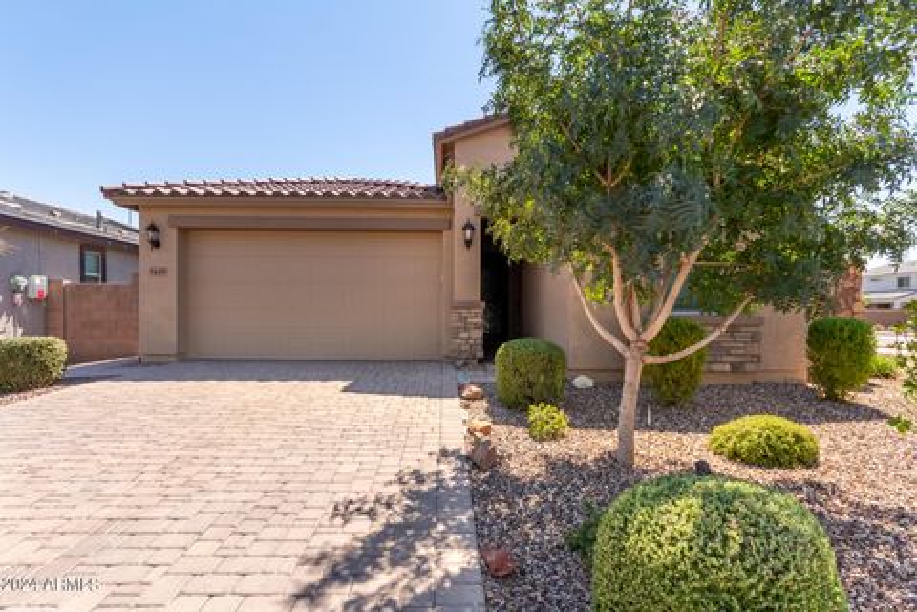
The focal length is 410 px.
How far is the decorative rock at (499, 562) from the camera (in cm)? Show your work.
Edges: (483, 562), (516, 562)
Actual size ≈ 20.3 cm
Size in the image = 516 - 483 = 33 px
Depth = focal length * actual size / size in the image = 410 * 20.3 / 33 = 252.2 cm
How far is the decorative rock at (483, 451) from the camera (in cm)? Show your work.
Edges: (483, 436), (483, 470)
Actual size ≈ 33.1 cm
Size in the image = 470 - 436 = 34 px
Depth = focal length * actual size / size in the image = 410 * 33.1 / 34 = 399.1 cm
